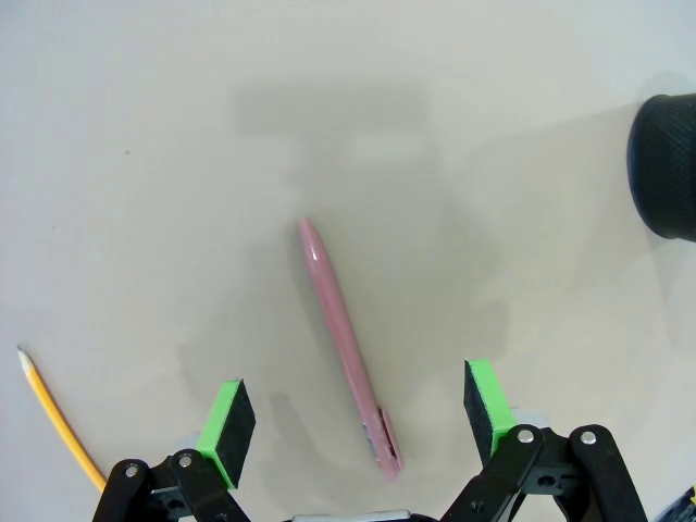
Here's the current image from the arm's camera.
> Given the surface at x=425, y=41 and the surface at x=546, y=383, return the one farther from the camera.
The surface at x=546, y=383
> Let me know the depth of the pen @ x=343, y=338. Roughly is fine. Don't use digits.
One hundred seventy-three millimetres
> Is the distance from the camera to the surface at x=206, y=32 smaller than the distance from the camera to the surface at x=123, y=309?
Yes
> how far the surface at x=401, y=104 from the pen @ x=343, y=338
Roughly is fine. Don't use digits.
One hundred four millimetres
